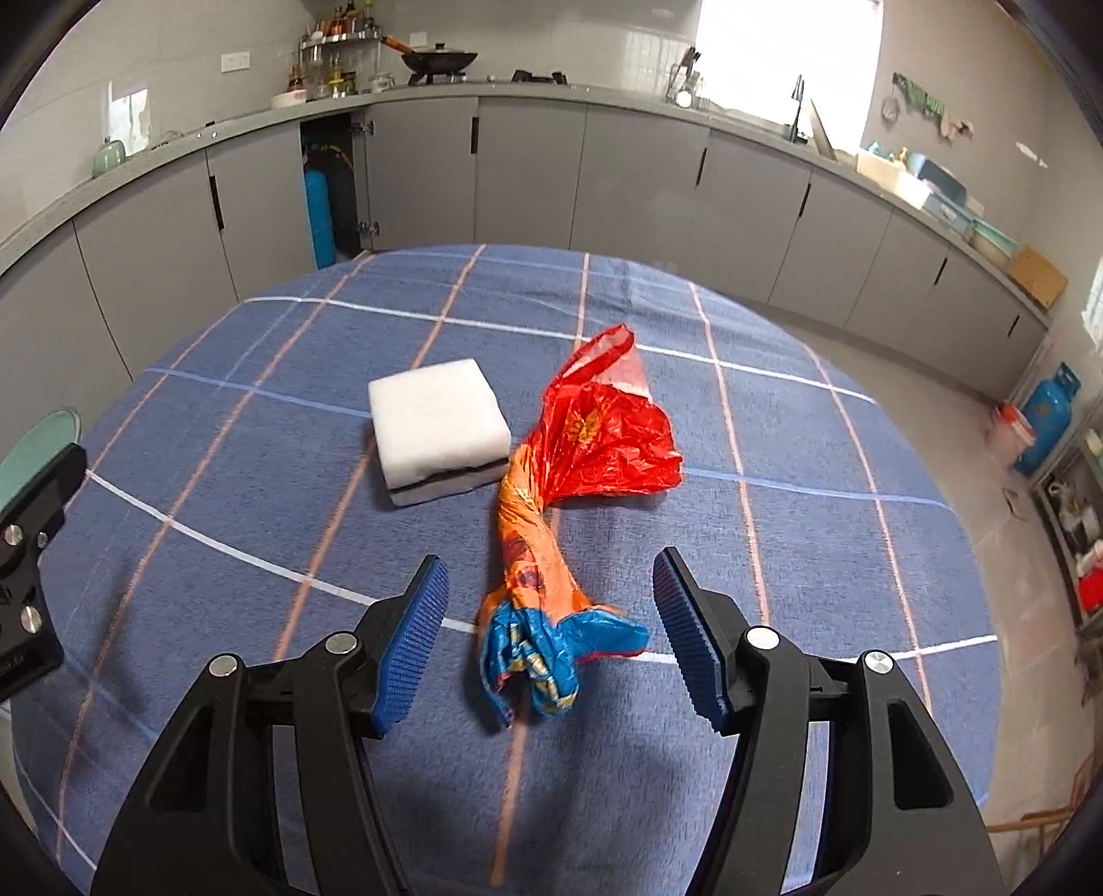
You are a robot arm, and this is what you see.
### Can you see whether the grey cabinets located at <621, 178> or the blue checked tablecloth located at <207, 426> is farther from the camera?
The grey cabinets is more distant.

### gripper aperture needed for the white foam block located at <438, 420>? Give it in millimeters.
53 mm, roughly.

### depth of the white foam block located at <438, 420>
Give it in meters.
Somewhere near 0.170 m.

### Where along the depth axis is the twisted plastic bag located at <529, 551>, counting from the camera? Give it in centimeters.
Depth: 13.6 cm.

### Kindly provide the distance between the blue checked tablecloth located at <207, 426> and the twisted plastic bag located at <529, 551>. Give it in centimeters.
Around 19.4 cm, point to point.

